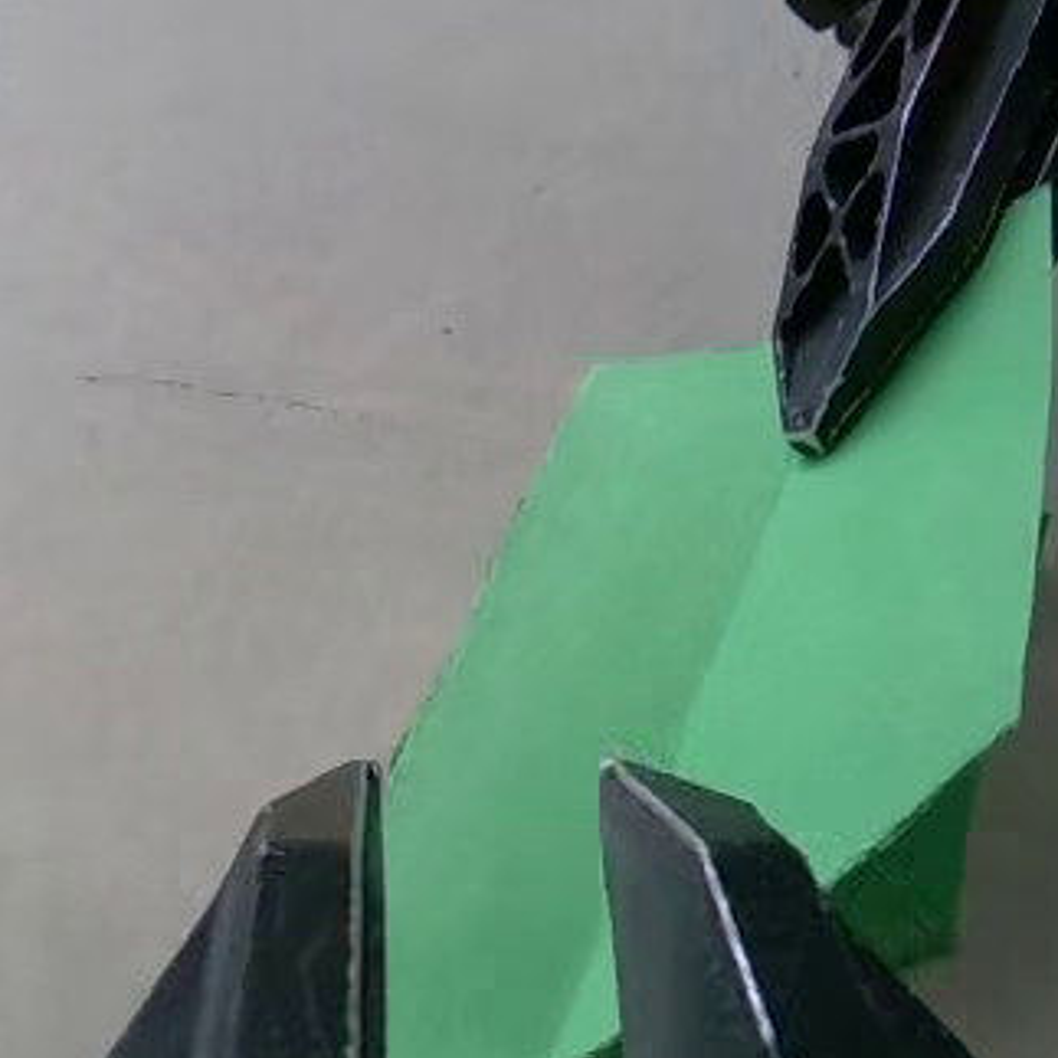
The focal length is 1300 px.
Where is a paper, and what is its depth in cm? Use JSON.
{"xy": [771, 627], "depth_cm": 17.1}
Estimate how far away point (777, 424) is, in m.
0.20
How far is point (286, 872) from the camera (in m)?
0.08
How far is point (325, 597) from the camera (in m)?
0.18
